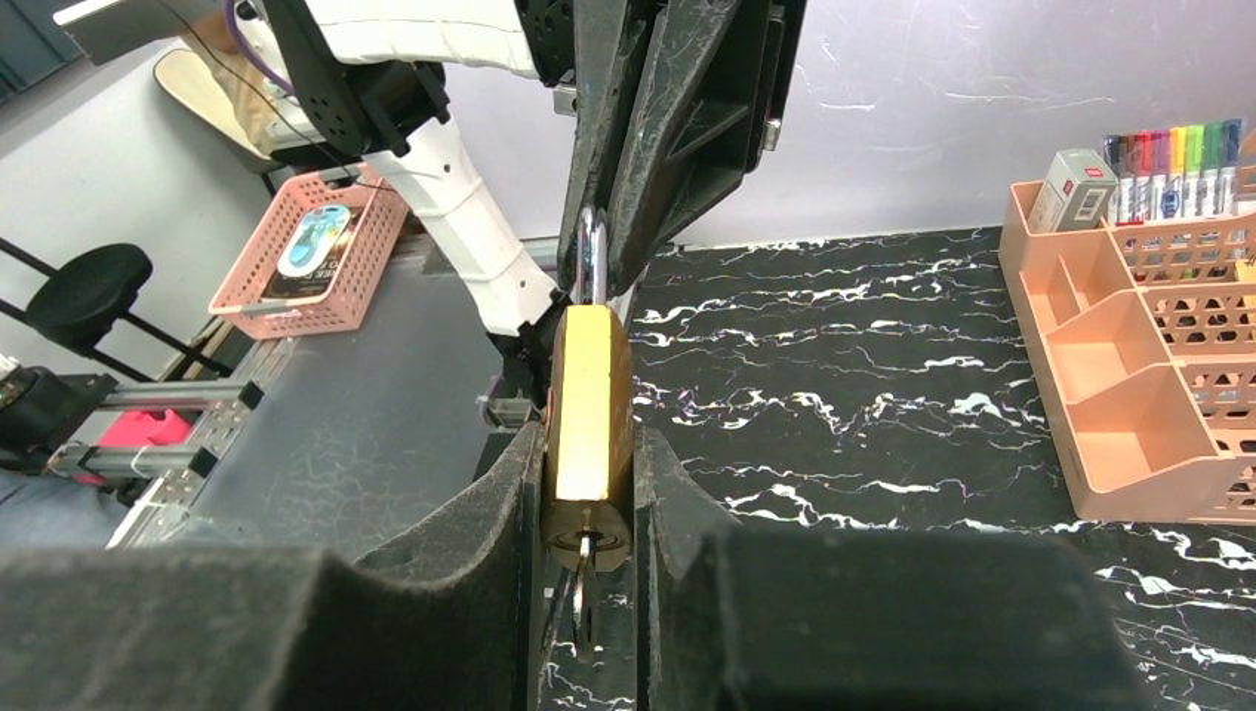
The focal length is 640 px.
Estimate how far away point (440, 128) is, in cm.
49.6
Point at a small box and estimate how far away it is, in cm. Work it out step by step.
Position in the image: (1079, 185)
Endpoints: (1060, 231), (1095, 151)
Apparent size = √((1095 - 1060)² + (231 - 151)²) = 87 px
Actual size ≈ 7.5 cm
Distance = focal length × actual size / apparent size = 640 × 7.5 / 87 = 55.2 cm
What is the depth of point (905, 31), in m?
0.64
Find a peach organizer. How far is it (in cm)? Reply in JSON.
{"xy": [1136, 310], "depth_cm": 51.6}
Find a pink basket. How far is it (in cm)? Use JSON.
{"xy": [333, 311], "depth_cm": 88.7}
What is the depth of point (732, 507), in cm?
58.2
